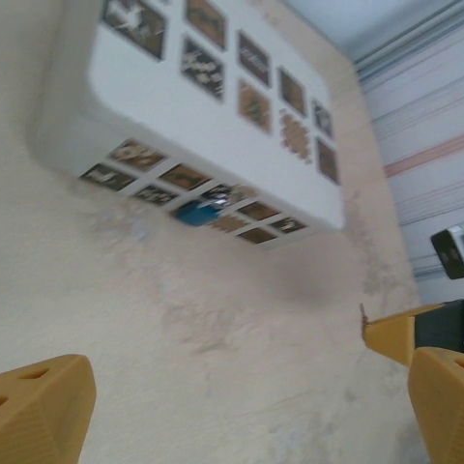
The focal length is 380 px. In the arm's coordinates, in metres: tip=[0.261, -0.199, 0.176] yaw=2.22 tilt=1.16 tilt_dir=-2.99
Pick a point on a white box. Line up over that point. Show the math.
White box: at (161, 91)
Where the gripper would land: (13, 394)
Offset right in the image ≈ 0.006 m
Offset up in the image ≈ 0.156 m
Image right, in the arm's axes = (cos(yaw), sin(yaw)) = (cos(2.22), sin(2.22)) = (-0.605, 0.797)
Image up, in the arm's axes = (-sin(yaw), cos(yaw)) = (-0.797, -0.605)
Move = offset right · image right + offset up · image up = 0.006 · (-0.605, 0.797) + 0.156 · (-0.797, -0.605) = (-0.128, -0.090) m
Target = tip + move = (0.261, -0.199) + (-0.128, -0.090) = (0.133, -0.289) m
Length of the move = √((-0.128)² + (-0.090)²) = 0.156 m
Lined up to begin with (within 0.02 m)? 0.156 ≥ 0.02, so no
